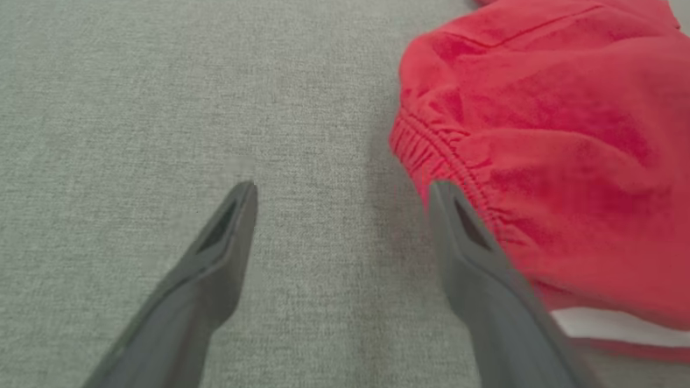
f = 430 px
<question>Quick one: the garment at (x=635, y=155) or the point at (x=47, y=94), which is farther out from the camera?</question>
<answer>the point at (x=47, y=94)</answer>
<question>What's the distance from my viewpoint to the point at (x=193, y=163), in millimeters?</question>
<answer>approx. 187 millimeters</answer>
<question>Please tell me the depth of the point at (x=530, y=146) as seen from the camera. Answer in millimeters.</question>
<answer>approx. 151 millimeters</answer>
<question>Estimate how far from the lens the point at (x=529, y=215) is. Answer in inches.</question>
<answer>approx. 5.7 inches</answer>
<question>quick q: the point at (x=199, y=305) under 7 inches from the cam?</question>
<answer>yep</answer>
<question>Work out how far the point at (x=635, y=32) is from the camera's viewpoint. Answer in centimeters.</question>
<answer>approx. 21.1 centimeters</answer>
